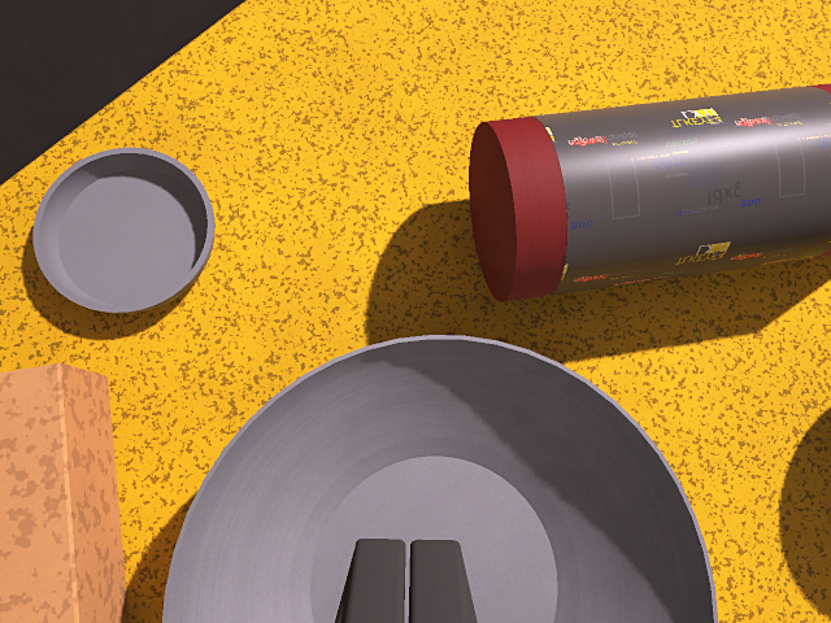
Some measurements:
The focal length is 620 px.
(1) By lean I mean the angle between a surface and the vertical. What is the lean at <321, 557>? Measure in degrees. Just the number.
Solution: 89
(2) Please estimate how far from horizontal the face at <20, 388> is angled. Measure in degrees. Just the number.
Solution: 0
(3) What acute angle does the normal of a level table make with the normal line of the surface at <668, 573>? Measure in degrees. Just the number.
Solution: 48
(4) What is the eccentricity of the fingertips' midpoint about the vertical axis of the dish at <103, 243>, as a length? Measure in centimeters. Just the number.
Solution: 13.2
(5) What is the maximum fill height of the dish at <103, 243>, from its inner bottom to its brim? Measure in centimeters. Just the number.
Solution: 0.8
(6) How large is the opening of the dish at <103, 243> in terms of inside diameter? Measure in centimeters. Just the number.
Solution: 5.5
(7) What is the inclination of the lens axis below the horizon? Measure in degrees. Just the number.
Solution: 77
